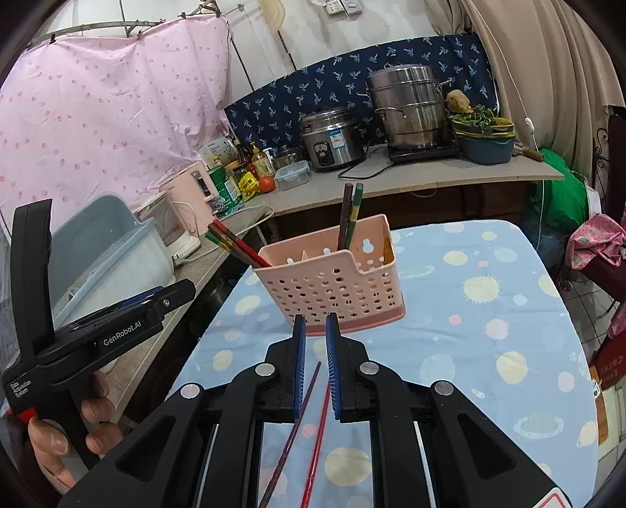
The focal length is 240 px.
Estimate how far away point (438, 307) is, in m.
0.328
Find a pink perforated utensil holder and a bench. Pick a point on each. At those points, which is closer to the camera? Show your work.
Pink perforated utensil holder: pixel (333, 285), depth ≈ 31.0 cm
Bench: pixel (488, 332), depth ≈ 25.6 cm
Compare the depths: 25.6 < 31.0
Answer: bench
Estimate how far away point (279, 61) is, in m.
0.995
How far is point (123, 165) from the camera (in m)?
0.625
